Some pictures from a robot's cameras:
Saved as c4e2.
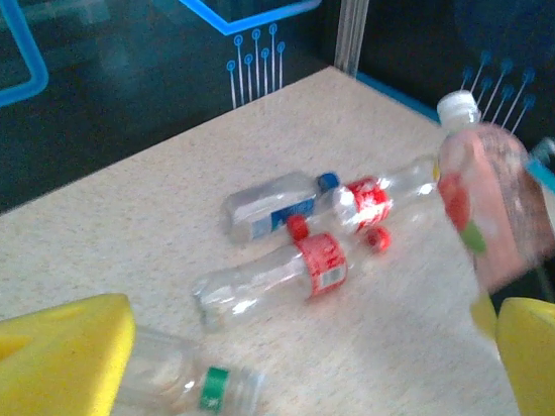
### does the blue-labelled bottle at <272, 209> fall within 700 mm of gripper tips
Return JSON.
{"answer": true}

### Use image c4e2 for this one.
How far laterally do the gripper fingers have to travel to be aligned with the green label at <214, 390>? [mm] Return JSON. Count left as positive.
{"left_mm": 84}

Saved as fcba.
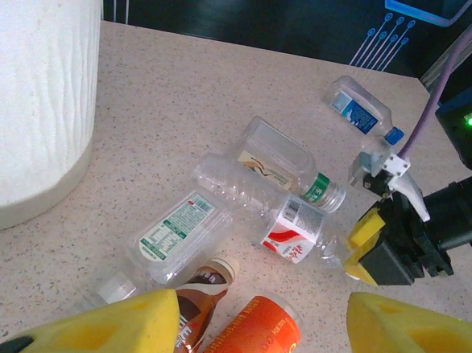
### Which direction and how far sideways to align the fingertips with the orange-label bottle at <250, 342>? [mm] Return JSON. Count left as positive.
{"left_mm": 9}

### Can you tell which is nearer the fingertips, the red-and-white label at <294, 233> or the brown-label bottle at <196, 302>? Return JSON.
{"answer": "brown-label bottle"}

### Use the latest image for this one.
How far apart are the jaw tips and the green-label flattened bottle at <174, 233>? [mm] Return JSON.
{"answer_mm": 203}

